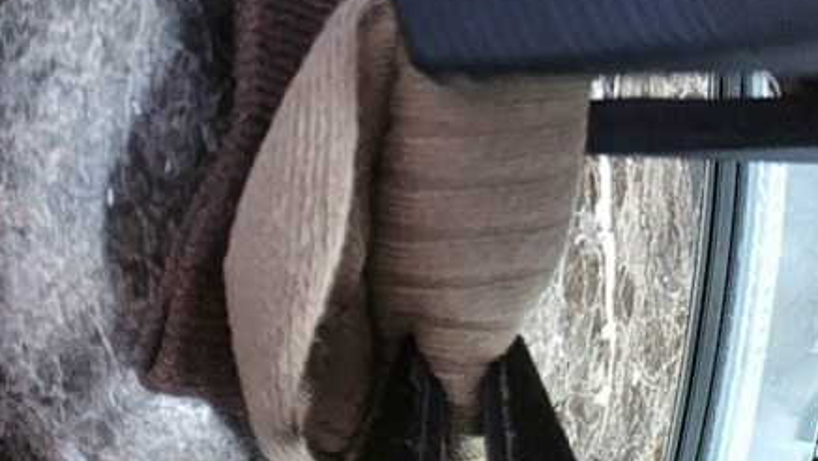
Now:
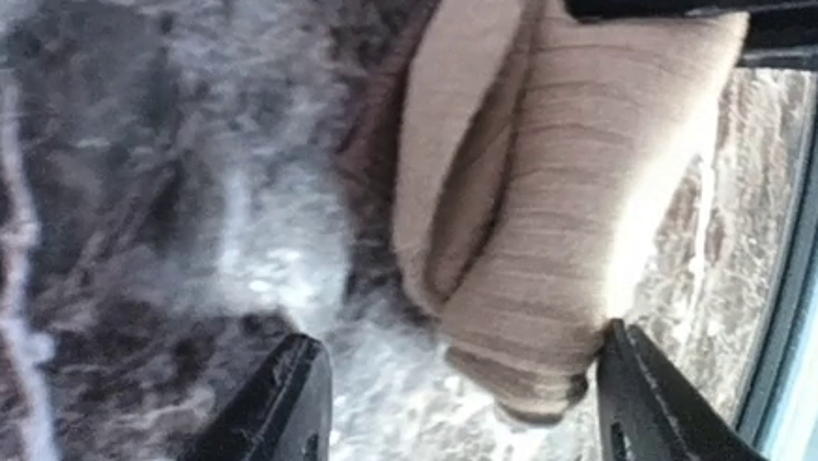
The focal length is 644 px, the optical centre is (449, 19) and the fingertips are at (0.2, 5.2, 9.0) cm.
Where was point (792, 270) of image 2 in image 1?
[711, 283]
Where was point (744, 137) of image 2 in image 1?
[643, 184]
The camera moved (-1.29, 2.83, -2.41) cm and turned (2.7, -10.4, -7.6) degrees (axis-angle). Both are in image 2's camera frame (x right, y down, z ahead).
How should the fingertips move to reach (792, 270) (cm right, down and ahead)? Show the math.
In image 1: (711, 283)
Lens distortion: significant, but it mostly cancels in the depth
With the camera's turn undone = (711, 283) rotated by (-2.7, 10.4, 7.6) degrees = (822, 391)
Disparity in y = 391 - 270 = 121 px
Pixels from centre = 391 - 19 = 372 px
Depth = (focal length × move down - pixels from centre × move ahead) / disparity = (644 × 2.83 - 372 × (-2.41)) / 121 = (1822.52 - (-896.52)) / 121 = 2719.04 / 121 = 22.5 cm
Right of the camera ≈ 14.1 cm
Down from the camera ≈ 10.3 cm
From the fingertips = (right, down, depth) - fingertips = (14.1, 10.3, 22.5) - (0.2, 5.2, 9.0) = (13.9, 5.1, 13.5) cm
If I closed now, would that point be between the fingertips? no
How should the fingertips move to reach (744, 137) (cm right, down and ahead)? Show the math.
In image 1: (643, 184)
Lens distortion: significant, but it mostly cancels in the depth
With the camera's turn undone = (643, 184) rotated by (-2.7, 10.4, 7.6) degrees = (754, 265)
Disparity in y = 265 - 137 = 128 px
Pixels from centre = 265 - 19 = 246 px
Depth = (focal length × move down - pixels from centre × move ahead) / disparity = (644 × 2.83 - 246 × (-2.41)) / 128 = (1822.52 - (-592.86)) / 128 = 2415.38 / 128 = 18.9 cm
Right of the camera ≈ 9.4 cm
Down from the camera ≈ 3.8 cm
From the fingertips = (right, down, depth) - fingertips = (9.4, 3.8, 18.9) - (0.2, 5.2, 9.0) = (9.2, -1.4, 9.9) cm
If I closed now, would that point be between the fingertips? no
